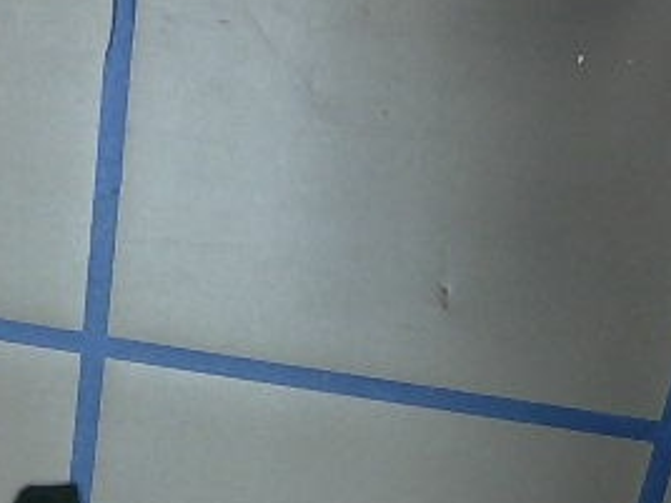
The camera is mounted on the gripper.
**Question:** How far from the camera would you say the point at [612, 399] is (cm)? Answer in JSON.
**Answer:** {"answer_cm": 47.8}

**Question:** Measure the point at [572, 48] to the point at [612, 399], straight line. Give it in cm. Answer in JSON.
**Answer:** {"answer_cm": 14.6}

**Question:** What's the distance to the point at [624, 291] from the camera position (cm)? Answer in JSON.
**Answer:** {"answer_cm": 46.1}

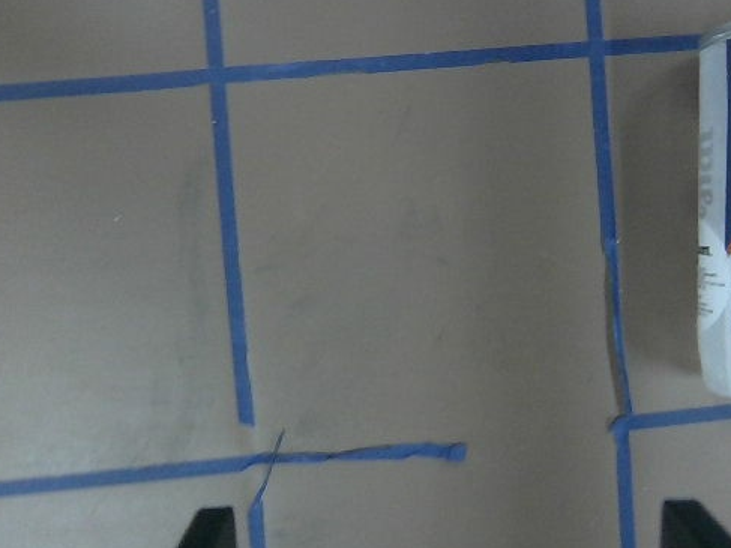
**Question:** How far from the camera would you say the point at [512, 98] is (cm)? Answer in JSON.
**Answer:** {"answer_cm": 43.2}

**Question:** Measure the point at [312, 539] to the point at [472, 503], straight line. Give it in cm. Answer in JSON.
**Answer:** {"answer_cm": 10.4}

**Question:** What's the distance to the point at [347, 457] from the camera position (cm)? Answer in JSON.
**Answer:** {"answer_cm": 44.3}

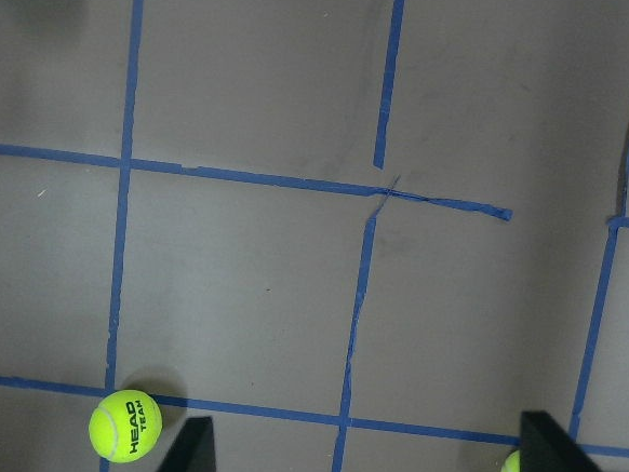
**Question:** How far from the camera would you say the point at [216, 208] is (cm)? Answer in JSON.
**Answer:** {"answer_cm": 49.4}

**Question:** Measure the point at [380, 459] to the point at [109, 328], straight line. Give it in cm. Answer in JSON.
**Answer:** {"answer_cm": 31.0}

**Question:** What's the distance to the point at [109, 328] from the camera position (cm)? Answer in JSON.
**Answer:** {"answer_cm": 51.2}

